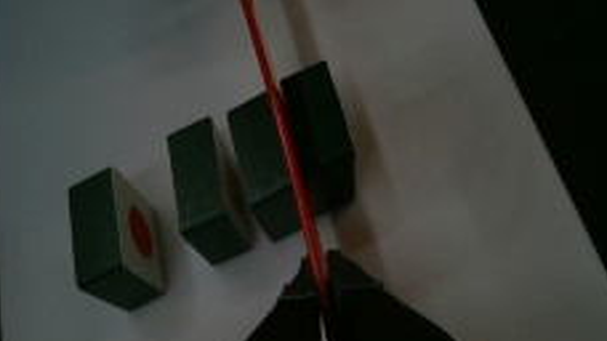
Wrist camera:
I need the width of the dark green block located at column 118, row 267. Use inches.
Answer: Roughly 1.4 inches.
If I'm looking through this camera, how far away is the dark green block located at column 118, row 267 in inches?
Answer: Roughly 6.6 inches.
